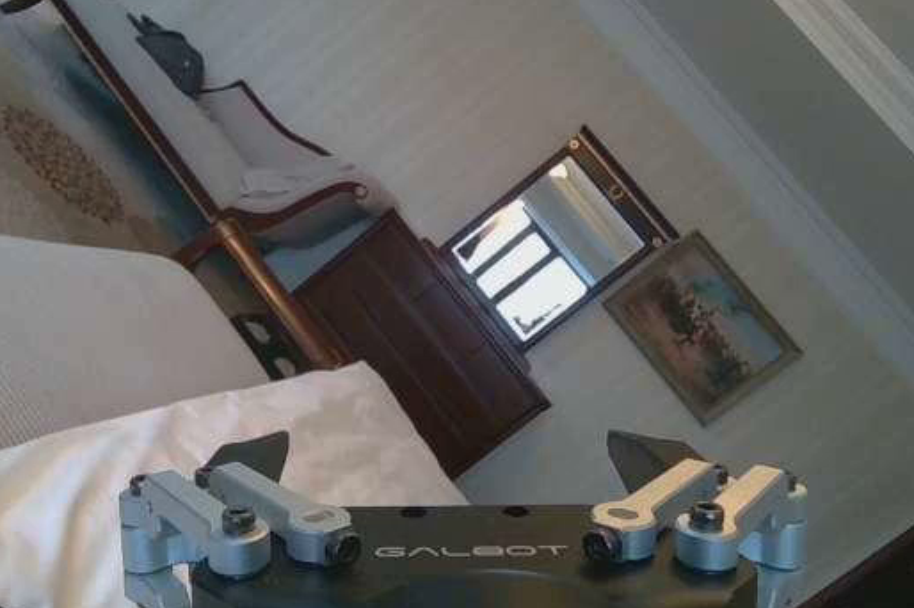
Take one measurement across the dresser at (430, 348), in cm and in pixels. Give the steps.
True size: about 113.5 cm
Edges: (345, 249), (506, 437)
Size in the image = sqrt((506 - 345)^2 + (437 - 249)^2) = 248 px
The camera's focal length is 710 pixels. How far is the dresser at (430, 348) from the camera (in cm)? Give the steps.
Distance from the camera = focal length * true size / size in the image = 710 * 113.5 / 248 = 324.9 cm
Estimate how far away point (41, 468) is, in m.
0.616
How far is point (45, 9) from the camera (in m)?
3.839
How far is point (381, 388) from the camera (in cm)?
173.4
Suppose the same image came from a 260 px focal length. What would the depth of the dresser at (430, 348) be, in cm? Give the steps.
Distance from the camera = focal length * true size / size in the image = 260 * 113.5 / 248 = 119.0 cm
